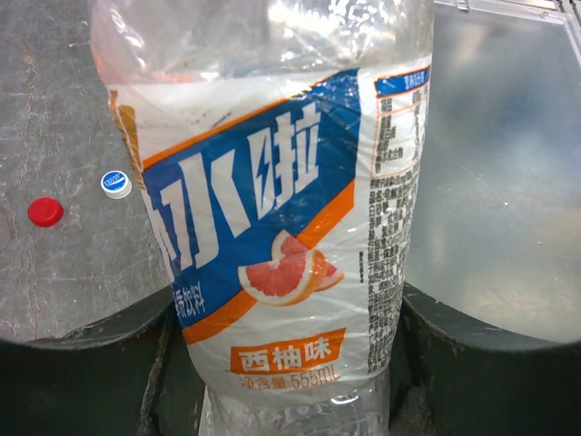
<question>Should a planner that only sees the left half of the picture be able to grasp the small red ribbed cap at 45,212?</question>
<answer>yes</answer>
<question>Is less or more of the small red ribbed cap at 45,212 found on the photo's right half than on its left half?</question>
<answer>less</answer>
